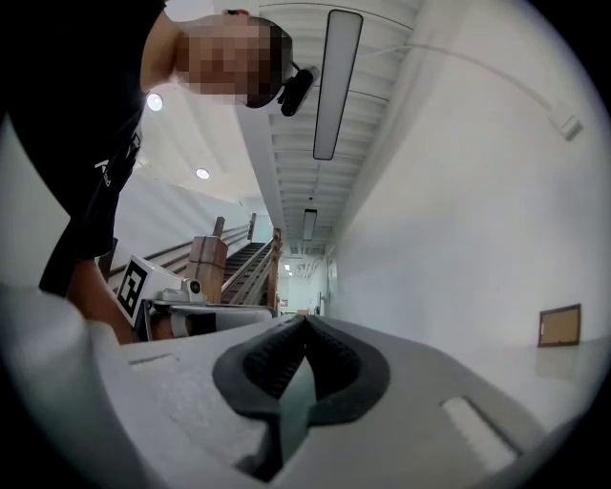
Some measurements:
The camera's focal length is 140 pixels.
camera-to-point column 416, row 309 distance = 76 centimeters
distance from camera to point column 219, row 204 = 327 centimeters
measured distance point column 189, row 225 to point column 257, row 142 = 199 centimeters
